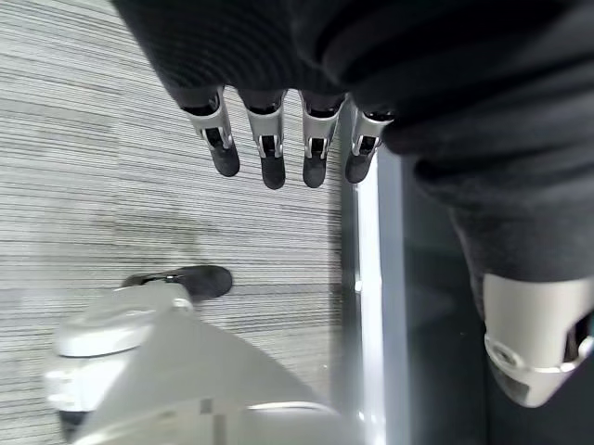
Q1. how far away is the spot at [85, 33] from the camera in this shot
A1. 49.6 centimetres

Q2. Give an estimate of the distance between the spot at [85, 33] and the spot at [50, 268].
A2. 40.2 centimetres

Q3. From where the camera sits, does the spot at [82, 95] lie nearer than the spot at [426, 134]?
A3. no

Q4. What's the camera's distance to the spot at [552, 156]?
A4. 5.1 centimetres

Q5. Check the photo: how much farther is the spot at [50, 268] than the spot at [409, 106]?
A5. 39.3 centimetres

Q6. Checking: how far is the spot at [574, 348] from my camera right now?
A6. 7.6 centimetres

